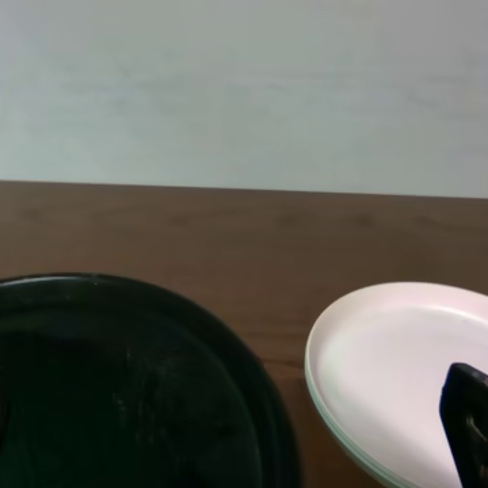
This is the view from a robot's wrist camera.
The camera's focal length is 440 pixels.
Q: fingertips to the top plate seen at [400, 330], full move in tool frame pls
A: right by 0.143 m / down by 0.135 m / forward by 0.214 m
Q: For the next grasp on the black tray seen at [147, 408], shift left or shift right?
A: left
